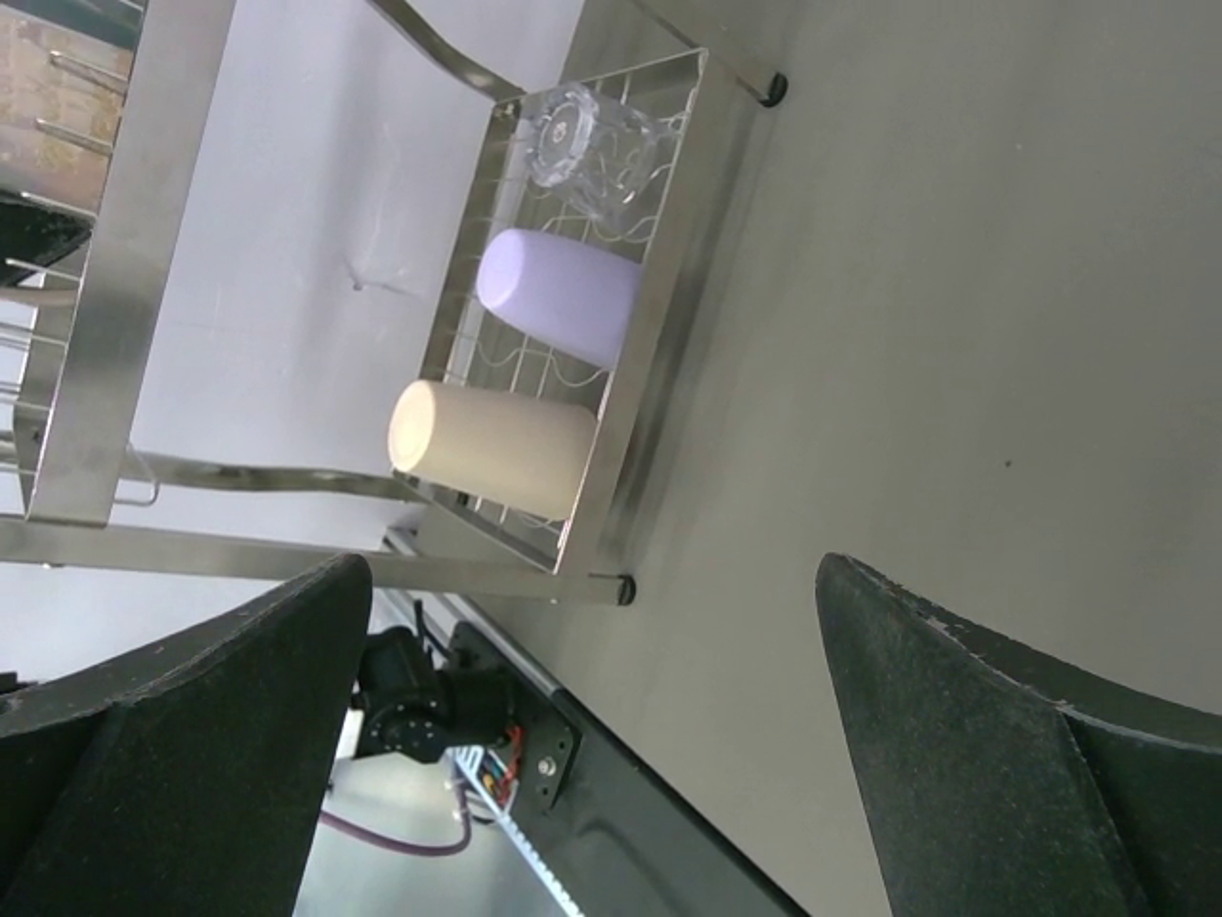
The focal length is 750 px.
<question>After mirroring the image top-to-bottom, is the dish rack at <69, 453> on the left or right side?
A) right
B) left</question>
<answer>B) left</answer>
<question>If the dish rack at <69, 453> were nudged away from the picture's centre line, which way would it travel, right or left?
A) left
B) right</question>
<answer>A) left</answer>
